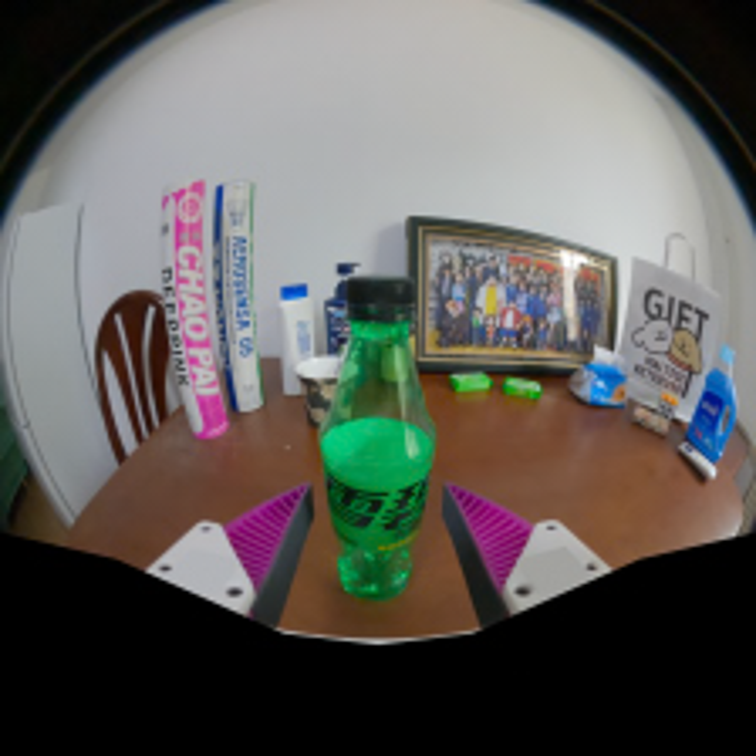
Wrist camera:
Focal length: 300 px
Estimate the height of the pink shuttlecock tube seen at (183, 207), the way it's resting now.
It stands 372 millimeters high.

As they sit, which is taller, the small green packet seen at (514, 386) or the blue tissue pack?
It's the blue tissue pack.

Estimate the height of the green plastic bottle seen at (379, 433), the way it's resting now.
Its top is 245 millimeters up.

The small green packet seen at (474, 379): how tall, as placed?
It's 24 millimeters tall.

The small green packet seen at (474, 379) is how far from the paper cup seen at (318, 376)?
318 millimeters or so.

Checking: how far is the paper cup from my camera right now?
478 millimeters, roughly.

